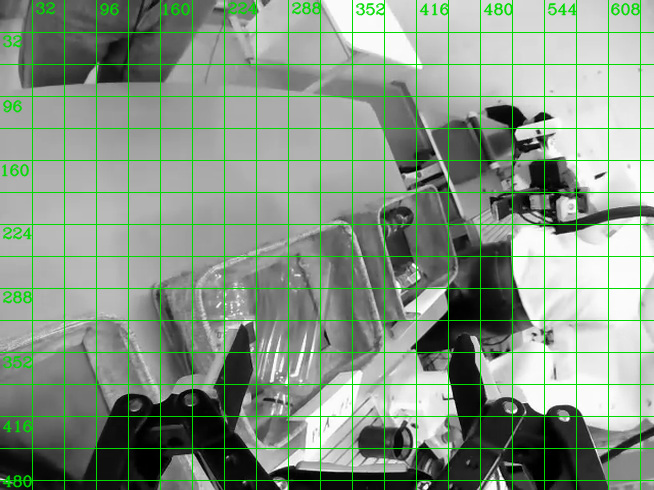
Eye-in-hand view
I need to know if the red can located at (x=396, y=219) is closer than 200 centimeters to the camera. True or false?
true
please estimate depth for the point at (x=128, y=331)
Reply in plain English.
Roughly 29.2 centimeters.
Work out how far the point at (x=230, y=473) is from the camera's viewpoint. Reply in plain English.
Somewhere near 7.2 centimeters.
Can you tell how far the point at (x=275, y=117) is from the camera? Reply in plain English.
Depth: 63.8 centimeters.
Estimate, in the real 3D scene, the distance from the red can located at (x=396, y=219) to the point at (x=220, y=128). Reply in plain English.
About 38.8 centimeters apart.
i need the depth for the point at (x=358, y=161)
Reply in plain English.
It's about 79.7 centimeters away.
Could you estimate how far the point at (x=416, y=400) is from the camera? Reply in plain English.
82.8 centimeters from the camera.
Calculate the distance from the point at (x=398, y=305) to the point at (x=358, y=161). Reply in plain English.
I get 34.9 centimeters.
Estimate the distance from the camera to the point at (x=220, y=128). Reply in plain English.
The point at (x=220, y=128) sits about 54.3 centimeters away.
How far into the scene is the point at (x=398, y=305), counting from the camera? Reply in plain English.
Looks like 60.9 centimeters.
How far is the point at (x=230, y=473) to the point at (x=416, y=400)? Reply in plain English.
I get 85.6 centimeters.
